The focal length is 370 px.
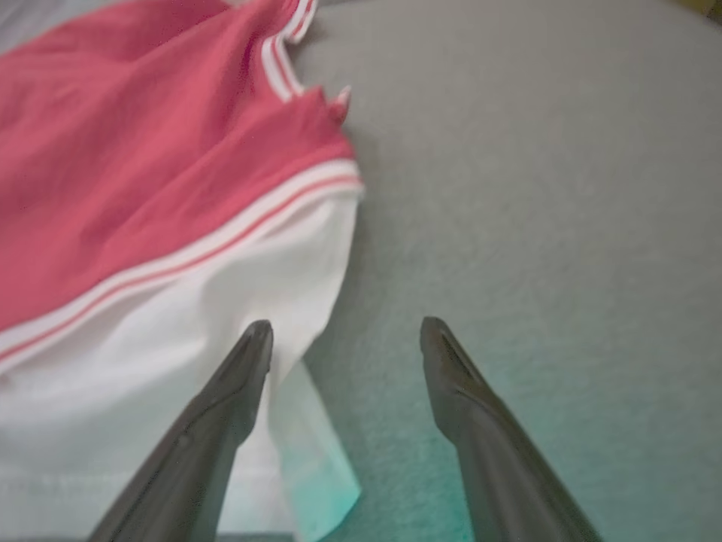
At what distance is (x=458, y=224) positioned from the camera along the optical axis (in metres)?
0.154

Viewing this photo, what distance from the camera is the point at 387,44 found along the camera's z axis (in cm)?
24.7

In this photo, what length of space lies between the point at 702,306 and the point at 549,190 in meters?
0.069

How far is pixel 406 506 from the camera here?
0.102 meters

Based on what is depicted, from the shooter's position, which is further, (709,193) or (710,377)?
(709,193)

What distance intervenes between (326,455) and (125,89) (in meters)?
0.204

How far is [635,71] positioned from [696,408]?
19.3cm

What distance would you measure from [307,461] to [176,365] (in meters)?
0.049

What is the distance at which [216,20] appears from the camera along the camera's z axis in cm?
23.0

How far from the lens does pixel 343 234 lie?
0.129 m

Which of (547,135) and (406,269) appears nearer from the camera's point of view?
(406,269)

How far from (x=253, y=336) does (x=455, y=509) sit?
0.247 ft

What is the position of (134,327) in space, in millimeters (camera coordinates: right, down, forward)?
(-73, 18, 114)

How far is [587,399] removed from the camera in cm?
11.5

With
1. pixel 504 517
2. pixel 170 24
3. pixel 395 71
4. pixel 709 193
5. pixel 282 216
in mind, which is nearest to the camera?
pixel 504 517

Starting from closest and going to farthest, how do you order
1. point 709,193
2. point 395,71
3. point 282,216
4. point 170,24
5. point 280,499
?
point 280,499 < point 282,216 < point 709,193 < point 395,71 < point 170,24

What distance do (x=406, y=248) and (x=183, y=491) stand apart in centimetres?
11.2

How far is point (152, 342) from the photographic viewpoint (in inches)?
4.39

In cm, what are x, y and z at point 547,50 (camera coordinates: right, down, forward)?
(11.1, -13.1, 23.3)

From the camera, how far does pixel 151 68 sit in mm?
199

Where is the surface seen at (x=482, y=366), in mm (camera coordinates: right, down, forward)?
(40, 31, 122)

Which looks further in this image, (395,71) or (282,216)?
(395,71)

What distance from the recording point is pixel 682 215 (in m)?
0.153
